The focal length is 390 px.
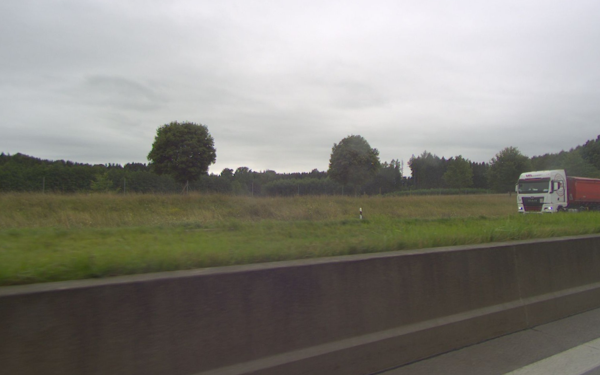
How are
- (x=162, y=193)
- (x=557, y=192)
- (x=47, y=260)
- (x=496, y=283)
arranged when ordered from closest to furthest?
(x=47, y=260)
(x=496, y=283)
(x=162, y=193)
(x=557, y=192)

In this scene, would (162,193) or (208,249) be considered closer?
(208,249)

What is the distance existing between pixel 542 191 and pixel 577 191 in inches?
175

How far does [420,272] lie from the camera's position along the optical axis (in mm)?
3824

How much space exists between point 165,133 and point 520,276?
116 ft

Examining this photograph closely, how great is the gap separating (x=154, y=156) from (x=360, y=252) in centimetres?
3598

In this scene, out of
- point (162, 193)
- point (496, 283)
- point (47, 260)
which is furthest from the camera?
point (162, 193)

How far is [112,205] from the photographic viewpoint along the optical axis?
80.8ft

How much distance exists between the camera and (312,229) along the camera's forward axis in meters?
5.64

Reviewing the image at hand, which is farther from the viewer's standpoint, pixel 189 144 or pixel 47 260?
pixel 189 144

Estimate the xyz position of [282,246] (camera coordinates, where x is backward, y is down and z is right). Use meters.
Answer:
(-3.87, 0.56, -0.18)

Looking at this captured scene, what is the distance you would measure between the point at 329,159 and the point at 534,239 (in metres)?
45.6

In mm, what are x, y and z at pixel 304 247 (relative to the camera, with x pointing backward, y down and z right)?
(-3633, 536, 34)

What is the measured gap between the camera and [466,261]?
4.36m

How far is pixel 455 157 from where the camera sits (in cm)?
6940

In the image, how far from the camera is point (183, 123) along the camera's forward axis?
3781 cm

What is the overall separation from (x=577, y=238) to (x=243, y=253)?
494 cm

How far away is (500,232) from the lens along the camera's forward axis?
5.48 m

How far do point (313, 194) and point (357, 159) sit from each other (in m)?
15.2

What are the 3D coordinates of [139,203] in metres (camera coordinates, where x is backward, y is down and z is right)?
(-26.05, 1.06, -11.01)

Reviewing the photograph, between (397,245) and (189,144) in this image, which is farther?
(189,144)

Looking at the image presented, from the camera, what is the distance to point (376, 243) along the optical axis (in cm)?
399

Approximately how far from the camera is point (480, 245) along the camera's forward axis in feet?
15.4
